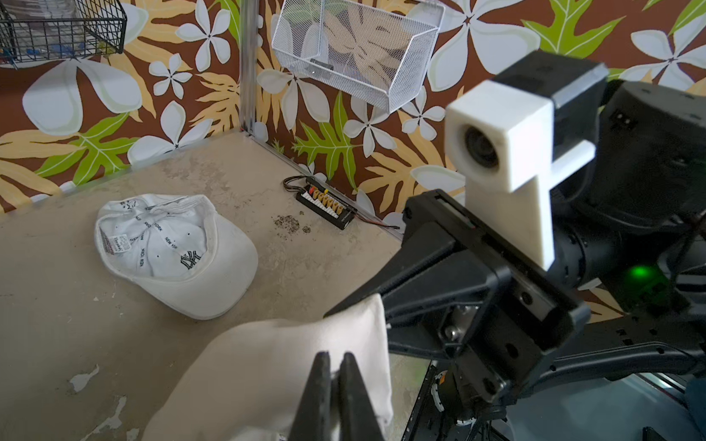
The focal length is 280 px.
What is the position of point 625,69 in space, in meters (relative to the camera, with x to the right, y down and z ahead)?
(0.374, -0.196, 0.409)

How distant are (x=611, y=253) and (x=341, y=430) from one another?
0.21 m

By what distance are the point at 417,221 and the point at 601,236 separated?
4.54 inches

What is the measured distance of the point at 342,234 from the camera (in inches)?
25.66

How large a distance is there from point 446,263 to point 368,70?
0.56m

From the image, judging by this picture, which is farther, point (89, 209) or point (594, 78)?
point (89, 209)

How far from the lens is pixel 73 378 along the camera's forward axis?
0.35m

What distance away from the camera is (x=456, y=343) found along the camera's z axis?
16.0 centimetres

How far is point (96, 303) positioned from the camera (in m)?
0.41

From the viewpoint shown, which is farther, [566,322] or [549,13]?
[549,13]

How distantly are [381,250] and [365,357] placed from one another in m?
0.54

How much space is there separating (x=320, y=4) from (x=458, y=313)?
2.131 feet

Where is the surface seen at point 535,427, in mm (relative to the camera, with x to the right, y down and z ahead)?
(292, 311, 488)

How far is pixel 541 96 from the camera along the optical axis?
98 millimetres

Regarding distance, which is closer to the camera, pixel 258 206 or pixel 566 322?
pixel 566 322

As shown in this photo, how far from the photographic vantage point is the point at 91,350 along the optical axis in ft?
1.23

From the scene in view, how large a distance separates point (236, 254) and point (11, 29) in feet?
1.21

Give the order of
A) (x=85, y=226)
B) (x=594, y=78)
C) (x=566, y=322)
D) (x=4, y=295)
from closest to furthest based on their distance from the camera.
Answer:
(x=594, y=78)
(x=566, y=322)
(x=4, y=295)
(x=85, y=226)

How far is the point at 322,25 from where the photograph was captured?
609 millimetres

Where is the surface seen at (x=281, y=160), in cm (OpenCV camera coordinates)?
(-20.0, -15.5, 77.0)

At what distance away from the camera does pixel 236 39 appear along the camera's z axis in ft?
2.30

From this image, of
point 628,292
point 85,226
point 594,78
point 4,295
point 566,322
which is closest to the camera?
point 594,78

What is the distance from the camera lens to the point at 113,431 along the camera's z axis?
332 millimetres
